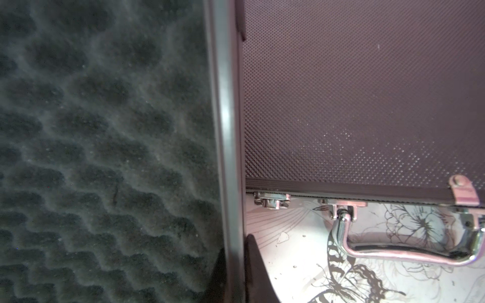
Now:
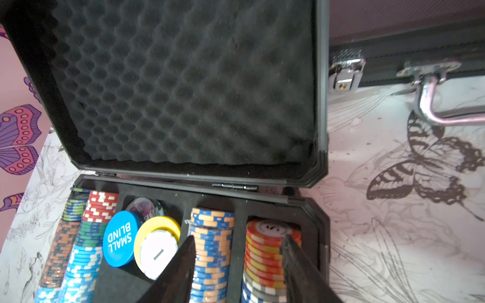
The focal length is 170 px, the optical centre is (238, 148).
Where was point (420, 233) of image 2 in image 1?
out of view
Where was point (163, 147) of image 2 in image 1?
out of view
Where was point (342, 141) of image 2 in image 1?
[270, 261]
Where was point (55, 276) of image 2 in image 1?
out of view
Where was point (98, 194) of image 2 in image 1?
out of view
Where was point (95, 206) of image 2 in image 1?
out of view
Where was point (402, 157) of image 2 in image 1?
[323, 285]
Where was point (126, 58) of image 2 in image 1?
out of view
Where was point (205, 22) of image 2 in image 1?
[60, 171]
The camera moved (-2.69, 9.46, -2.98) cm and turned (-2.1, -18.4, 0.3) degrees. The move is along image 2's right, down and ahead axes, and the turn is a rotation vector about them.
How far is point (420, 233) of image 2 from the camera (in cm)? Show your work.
In image 1: out of view, so can't triangulate
Depth by eye ≈ 13.0 cm
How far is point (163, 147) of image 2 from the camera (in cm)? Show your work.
In image 1: out of view, so can't triangulate
Depth by eye ≈ 18.7 cm
